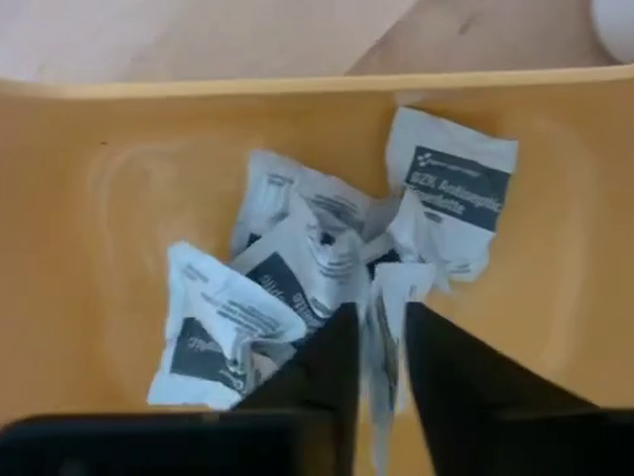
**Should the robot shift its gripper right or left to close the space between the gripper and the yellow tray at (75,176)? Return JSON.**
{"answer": "left"}

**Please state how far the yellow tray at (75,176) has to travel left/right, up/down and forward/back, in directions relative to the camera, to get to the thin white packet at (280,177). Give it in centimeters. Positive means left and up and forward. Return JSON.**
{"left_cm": -6.3, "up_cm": -0.2, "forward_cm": -1.2}

